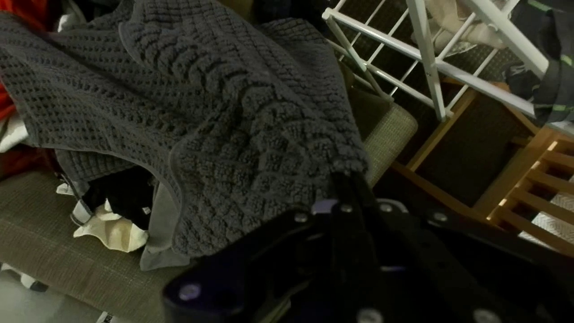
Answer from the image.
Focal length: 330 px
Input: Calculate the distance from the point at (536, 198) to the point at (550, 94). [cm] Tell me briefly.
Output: Approximately 56.9 cm.
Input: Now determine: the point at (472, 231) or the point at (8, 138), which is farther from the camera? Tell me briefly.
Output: The point at (8, 138).
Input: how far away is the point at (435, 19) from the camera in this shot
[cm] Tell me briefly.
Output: Its depth is about 86.1 cm.
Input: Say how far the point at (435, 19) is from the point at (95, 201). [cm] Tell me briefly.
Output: Roughly 91.2 cm in a straight line.
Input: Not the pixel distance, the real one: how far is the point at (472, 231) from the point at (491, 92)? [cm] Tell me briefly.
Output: Around 46.4 cm, point to point.
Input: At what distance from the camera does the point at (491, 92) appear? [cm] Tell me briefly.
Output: 48.9 cm from the camera.
